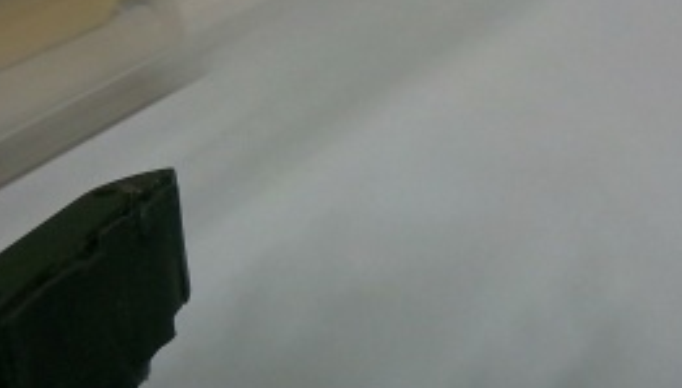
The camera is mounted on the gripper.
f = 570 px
(1) How far from pixel <308, 82> is pixel <337, 186>? [m]
Solution: 0.055
(2) Give me the range from the camera to pixel <16, 9>. [m]
Solution: 0.175
(3) Can you tell if pixel <170, 363> is more than 0.084 meters away from the camera? Reply YES or NO.
Solution: YES
(4) Report the depth value at pixel <74, 295>. [m]
Solution: 0.069
(5) From where this photo was taken, how far away is pixel <308, 82>? [m]
Solution: 0.231
(6) Compute the depth of pixel <136, 84> in camera coordinates. [m]
Solution: 0.238
(7) How far does the camera sit from pixel <74, 37>? [m]
Solution: 0.194
(8) Estimate the camera's range to pixel <337, 186>. [m]
Solution: 0.199
